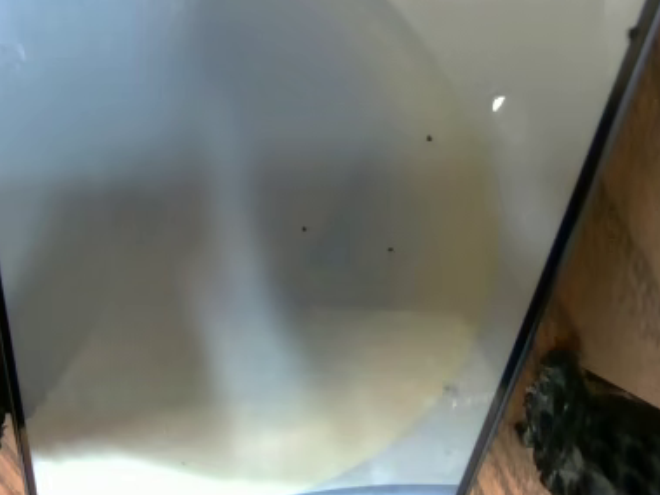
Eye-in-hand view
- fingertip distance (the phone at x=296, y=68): 5.5 cm
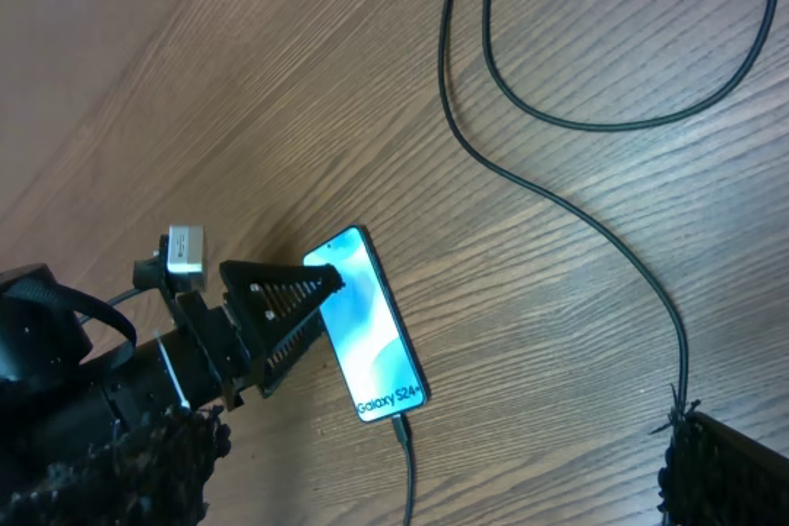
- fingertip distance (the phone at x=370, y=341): 31.4 cm
